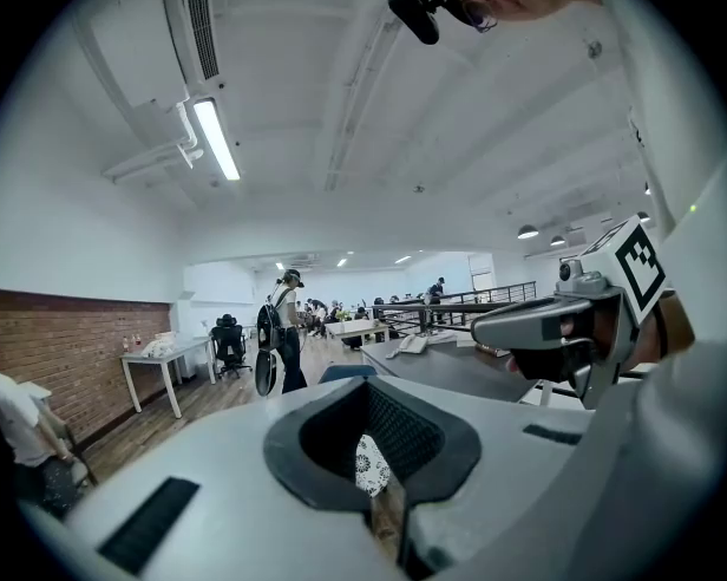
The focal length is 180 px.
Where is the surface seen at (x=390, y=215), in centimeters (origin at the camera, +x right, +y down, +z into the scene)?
(58.0, -163.4, 368.2)

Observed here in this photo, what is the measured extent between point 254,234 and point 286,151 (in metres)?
1.50

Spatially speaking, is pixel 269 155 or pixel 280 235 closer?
pixel 269 155

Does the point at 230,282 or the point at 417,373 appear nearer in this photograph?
the point at 417,373

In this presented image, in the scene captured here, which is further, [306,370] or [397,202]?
[397,202]

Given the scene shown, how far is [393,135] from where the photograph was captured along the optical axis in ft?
7.23

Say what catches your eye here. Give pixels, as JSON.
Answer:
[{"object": "cushion", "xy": [369, 465]}]

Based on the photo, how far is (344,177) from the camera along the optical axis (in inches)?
121.92

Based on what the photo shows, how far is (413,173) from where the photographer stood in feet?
10.13

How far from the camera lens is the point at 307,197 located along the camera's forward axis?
3130 mm

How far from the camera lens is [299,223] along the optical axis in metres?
3.09

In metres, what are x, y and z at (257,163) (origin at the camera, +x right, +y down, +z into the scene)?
(-1.643, -1.988, 2.178)

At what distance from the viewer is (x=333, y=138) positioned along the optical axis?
2052 millimetres

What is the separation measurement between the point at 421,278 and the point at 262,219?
457.3cm

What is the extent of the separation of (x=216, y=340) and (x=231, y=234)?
188.8 cm

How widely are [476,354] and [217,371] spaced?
4.01 meters

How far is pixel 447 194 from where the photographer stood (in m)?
3.77

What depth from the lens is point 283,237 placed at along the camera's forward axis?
2993mm
